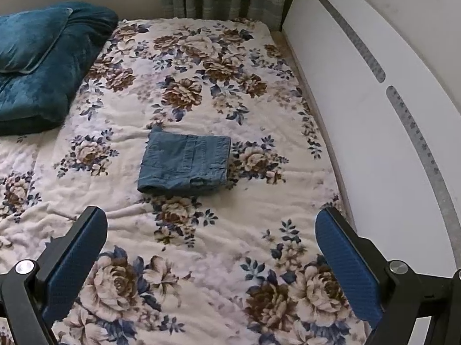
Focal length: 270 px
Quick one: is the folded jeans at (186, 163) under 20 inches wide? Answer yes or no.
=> Yes.
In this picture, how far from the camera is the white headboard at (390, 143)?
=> 26.3 inches.
